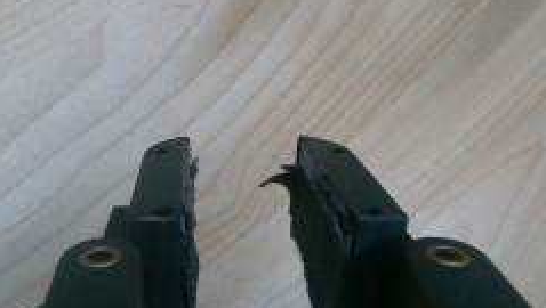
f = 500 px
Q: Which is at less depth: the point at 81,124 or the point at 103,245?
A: the point at 103,245
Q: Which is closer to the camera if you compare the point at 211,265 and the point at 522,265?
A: the point at 211,265
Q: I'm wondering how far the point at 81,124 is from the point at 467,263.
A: 4.6 in
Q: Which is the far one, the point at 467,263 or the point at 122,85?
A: the point at 122,85
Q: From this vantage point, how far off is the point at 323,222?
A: 3.5 in
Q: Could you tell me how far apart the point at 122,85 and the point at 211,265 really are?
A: 2.5 in
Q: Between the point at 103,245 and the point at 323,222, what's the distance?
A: 1.5 in
